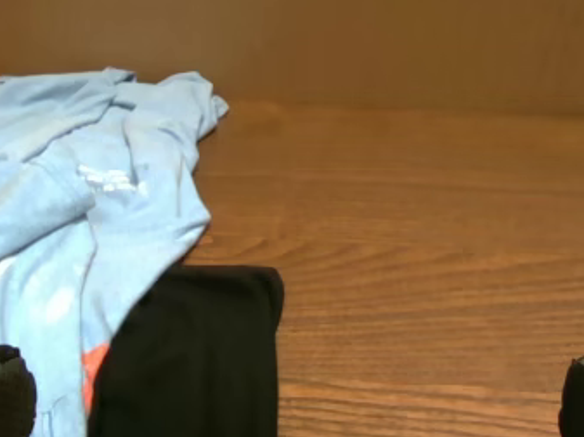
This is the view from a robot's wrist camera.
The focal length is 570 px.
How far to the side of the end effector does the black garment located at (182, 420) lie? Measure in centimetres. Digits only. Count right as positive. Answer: -5.2
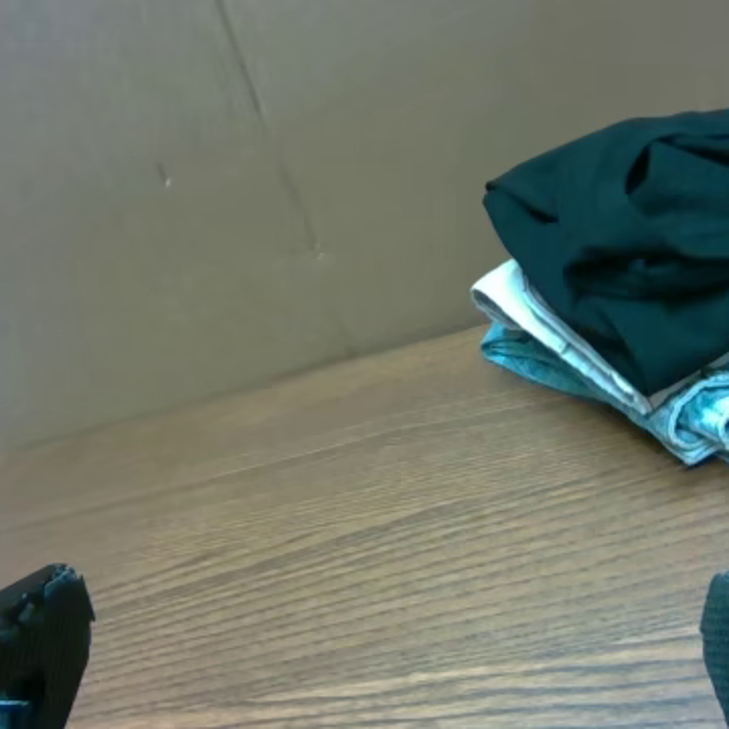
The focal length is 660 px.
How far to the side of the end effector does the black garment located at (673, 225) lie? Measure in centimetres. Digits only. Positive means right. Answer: 14.0
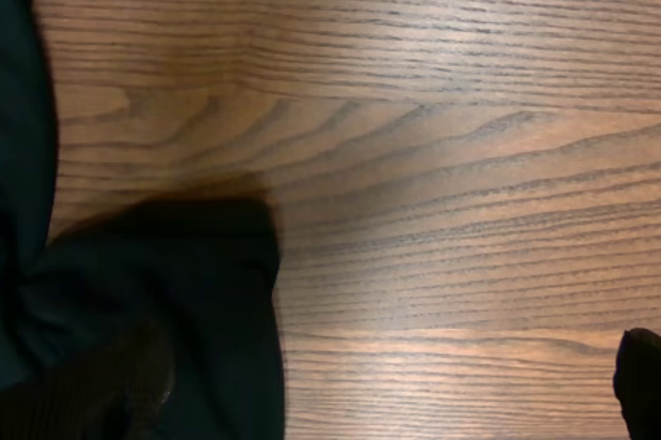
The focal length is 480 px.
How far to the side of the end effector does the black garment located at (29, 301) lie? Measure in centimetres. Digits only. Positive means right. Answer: -16.2
